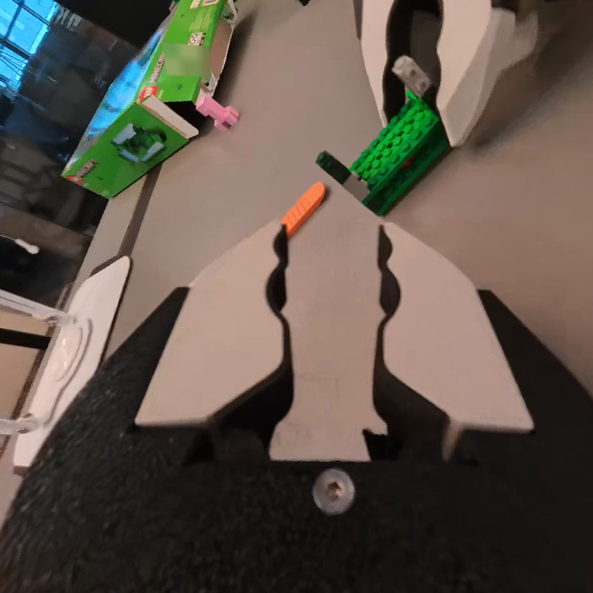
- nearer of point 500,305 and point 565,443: Point 565,443
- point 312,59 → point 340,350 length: 28.4 centimeters
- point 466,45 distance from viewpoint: 12.2 centimeters
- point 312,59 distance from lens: 30.5 centimeters
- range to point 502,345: 7.5 centimeters
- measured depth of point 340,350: 18.3 centimeters
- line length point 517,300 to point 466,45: 10.6 centimeters
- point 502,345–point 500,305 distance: 1.4 centimeters
